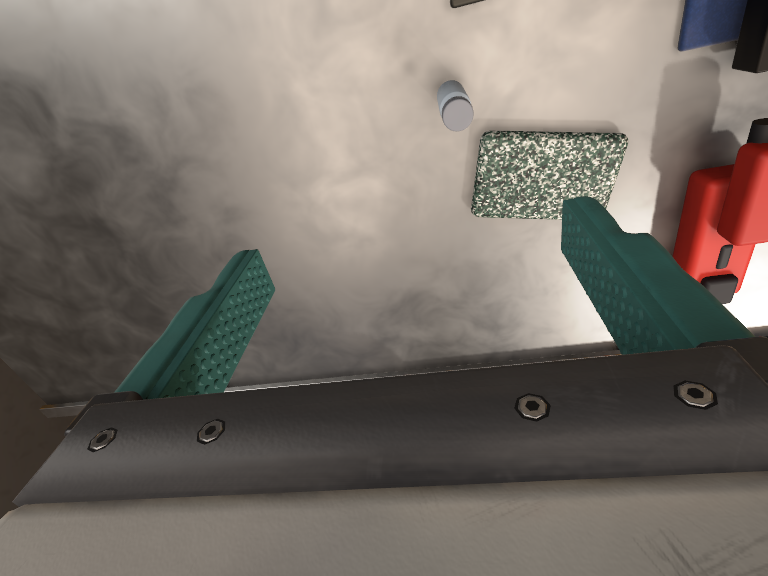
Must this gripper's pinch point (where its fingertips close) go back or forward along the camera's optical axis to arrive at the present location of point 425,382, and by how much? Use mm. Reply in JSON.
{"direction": "back", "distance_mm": 87}

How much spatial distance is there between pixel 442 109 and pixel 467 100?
0.78 inches

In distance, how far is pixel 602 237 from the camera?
4.43 inches

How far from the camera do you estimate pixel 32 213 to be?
49.1cm

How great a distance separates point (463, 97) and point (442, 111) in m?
0.019

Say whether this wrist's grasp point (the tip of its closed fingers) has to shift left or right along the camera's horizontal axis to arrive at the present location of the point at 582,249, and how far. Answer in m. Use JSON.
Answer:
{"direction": "right", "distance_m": 0.052}

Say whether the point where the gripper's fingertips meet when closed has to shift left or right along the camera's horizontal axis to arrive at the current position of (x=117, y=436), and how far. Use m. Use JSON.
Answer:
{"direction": "left", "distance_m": 0.054}

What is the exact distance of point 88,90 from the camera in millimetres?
405

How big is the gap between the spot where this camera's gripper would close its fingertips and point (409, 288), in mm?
364

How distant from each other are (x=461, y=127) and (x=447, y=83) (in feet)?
0.253

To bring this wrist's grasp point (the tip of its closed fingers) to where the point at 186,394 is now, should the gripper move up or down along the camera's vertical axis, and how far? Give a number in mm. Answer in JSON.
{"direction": "down", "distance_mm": 43}

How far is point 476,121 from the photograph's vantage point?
0.396m

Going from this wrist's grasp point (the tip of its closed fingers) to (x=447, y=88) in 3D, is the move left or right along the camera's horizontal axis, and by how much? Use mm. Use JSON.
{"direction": "right", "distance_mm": 46}

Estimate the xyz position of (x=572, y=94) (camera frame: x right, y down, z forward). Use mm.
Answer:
(175, -180, 377)

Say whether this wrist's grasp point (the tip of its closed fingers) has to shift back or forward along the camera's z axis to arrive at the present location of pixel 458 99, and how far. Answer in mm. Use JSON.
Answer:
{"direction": "forward", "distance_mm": 152}

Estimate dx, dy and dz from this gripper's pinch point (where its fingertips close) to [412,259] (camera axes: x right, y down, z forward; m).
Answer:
(0.027, -0.020, 0.338)

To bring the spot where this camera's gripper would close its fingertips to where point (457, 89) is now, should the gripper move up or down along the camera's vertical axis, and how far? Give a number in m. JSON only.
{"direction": "up", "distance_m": 0.148}

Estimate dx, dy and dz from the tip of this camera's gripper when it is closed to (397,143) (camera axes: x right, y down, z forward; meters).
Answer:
(0.006, -0.133, 0.261)

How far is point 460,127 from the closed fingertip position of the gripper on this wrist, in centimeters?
20.4

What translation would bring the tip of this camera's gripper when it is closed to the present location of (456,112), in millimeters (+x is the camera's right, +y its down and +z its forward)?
(48, -119, 157)
